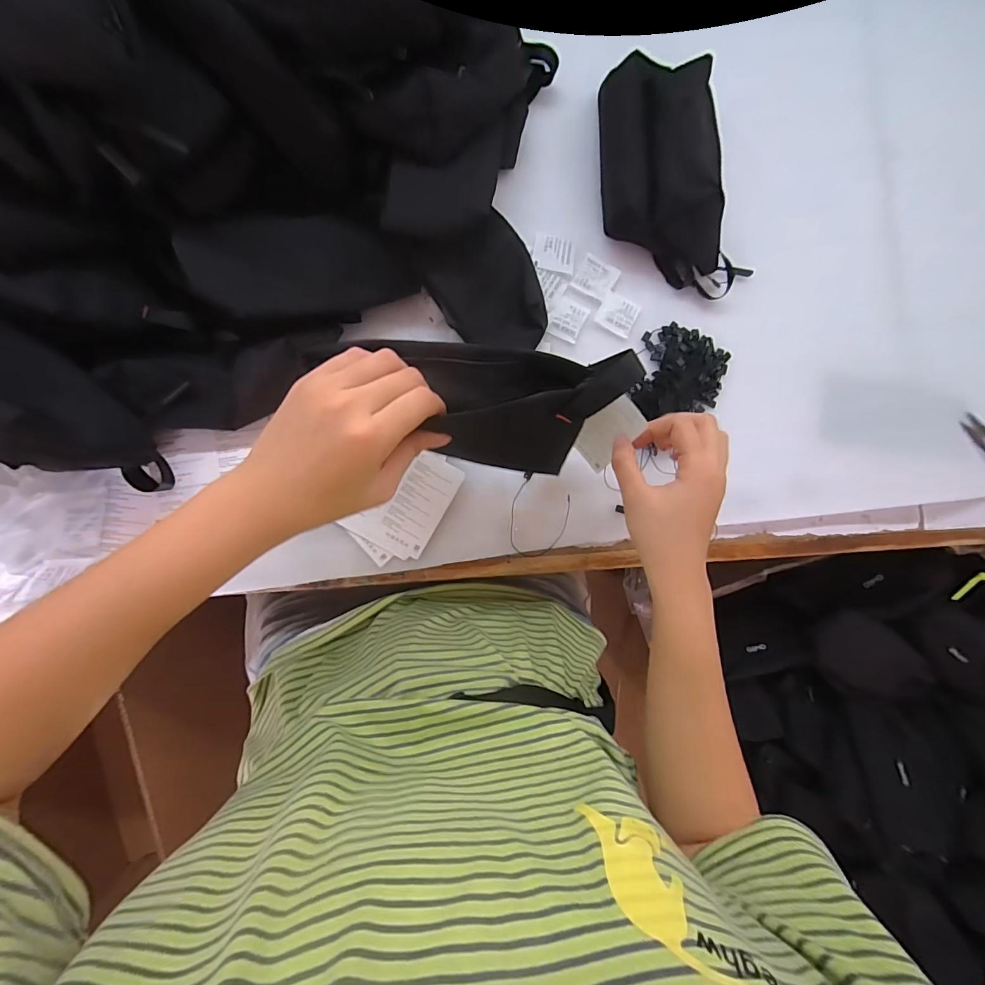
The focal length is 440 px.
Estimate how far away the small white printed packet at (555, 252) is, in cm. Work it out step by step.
Endpoints: (531, 250), (574, 259)
Physical size ≈ 4.4 cm
Size in the image = sqrt((574 - 531)^2 + (259 - 250)^2) = 44 px
Depth = focal length * physical size / size in the image = 440 * 4.4 / 44 = 44.0 cm
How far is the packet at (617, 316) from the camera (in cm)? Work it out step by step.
Endpoints: (600, 306), (634, 324)
Physical size ≈ 3.9 cm
Size in the image = sqrt((634 - 600)^2 + (324 - 306)^2) = 38 px
Depth = focal length * physical size / size in the image = 440 * 3.9 / 38 = 45.2 cm
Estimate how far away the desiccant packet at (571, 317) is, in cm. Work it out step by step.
Endpoints: (575, 299), (556, 338)
Physical size ≈ 4.2 cm
Size in the image = sqrt((575 - 556)^2 + (338 - 299)^2) = 43 px
Depth = focal length * physical size / size in the image = 440 * 4.2 / 43 = 43.0 cm
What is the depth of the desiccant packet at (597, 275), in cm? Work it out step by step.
Endpoints: (574, 265), (614, 288)
Physical size ≈ 4.5 cm
Size in the image = sqrt((614 - 574)^2 + (288 - 265)^2) = 46 px
Depth = focal length * physical size / size in the image = 440 * 4.5 / 46 = 43.0 cm
